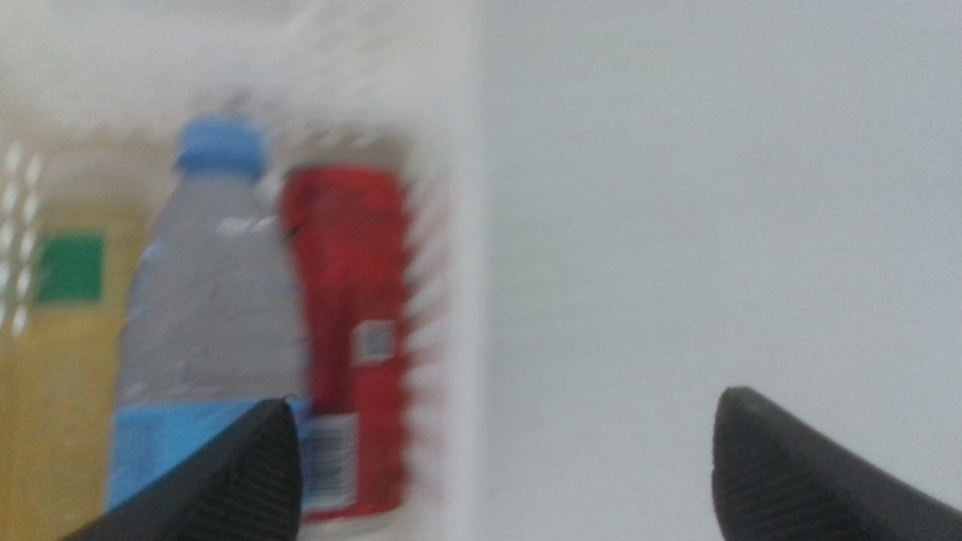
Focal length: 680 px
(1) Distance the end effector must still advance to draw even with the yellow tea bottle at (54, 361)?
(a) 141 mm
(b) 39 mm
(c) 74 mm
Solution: (a) 141 mm
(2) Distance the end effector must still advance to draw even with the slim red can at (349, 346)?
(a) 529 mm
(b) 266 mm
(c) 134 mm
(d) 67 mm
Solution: (c) 134 mm
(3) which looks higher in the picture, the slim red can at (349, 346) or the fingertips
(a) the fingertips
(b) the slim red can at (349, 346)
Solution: (b) the slim red can at (349, 346)
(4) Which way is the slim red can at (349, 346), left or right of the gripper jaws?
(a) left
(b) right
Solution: (a) left
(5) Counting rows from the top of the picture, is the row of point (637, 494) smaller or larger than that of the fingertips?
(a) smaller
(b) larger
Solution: (b) larger
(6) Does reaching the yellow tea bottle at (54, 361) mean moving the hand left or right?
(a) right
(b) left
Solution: (b) left
